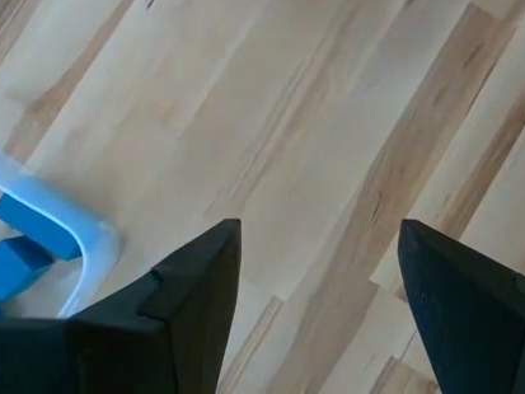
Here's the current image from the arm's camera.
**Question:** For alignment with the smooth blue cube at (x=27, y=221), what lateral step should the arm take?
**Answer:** Roughly 18.9 cm left.

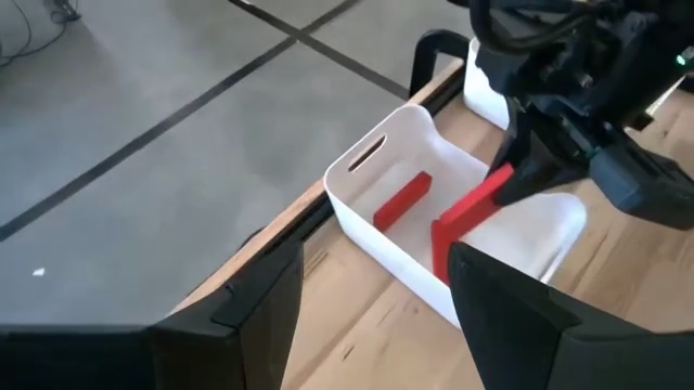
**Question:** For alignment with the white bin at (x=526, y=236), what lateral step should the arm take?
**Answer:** Roughly 17.1 cm right.

